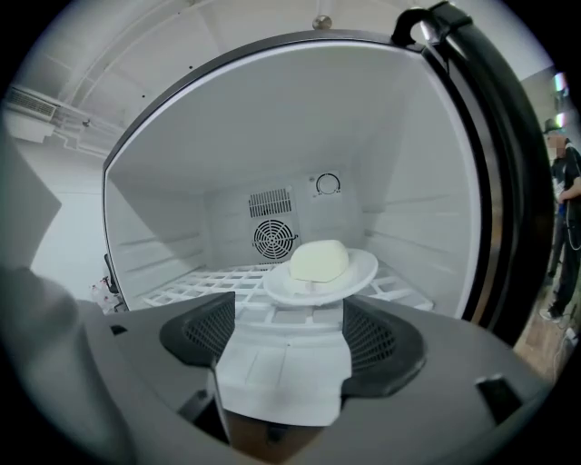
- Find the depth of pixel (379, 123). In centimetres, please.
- 10.8cm
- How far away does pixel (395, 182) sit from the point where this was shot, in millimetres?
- 121mm
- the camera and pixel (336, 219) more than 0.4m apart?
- no
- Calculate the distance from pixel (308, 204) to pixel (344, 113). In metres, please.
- 0.169m
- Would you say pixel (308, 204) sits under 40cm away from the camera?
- yes
